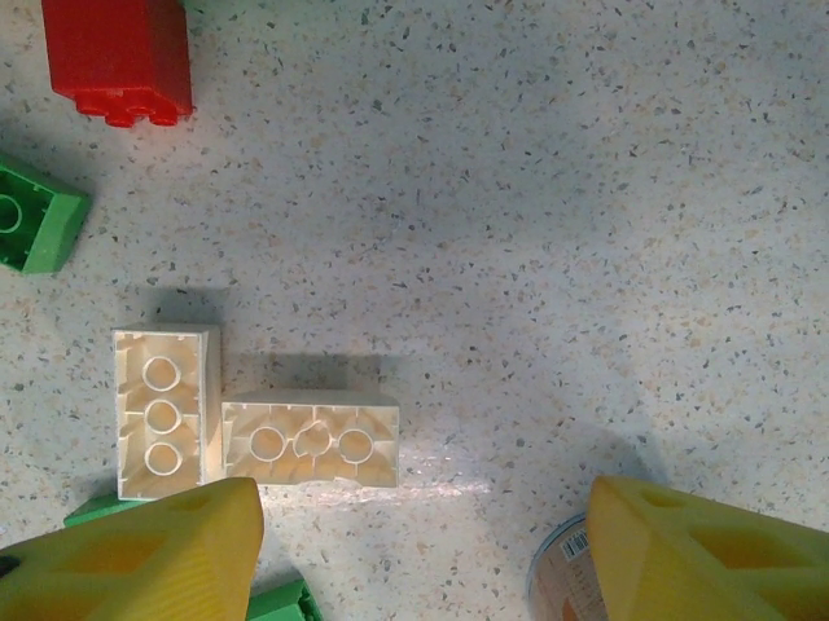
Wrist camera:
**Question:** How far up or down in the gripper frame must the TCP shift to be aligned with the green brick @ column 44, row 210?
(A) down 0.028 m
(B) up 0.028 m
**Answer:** (B) up 0.028 m

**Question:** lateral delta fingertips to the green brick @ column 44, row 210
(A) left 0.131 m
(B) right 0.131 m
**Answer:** (A) left 0.131 m

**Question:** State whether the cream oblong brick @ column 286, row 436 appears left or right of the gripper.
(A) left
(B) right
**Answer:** (A) left

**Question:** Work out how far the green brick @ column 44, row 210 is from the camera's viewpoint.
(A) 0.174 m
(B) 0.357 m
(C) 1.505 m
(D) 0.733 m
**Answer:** (A) 0.174 m

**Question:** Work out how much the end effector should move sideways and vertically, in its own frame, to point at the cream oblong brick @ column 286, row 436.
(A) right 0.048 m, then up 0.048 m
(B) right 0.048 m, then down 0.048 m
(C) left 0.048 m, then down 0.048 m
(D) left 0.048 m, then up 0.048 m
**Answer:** (C) left 0.048 m, then down 0.048 m

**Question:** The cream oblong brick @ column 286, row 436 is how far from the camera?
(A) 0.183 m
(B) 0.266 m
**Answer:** (A) 0.183 m

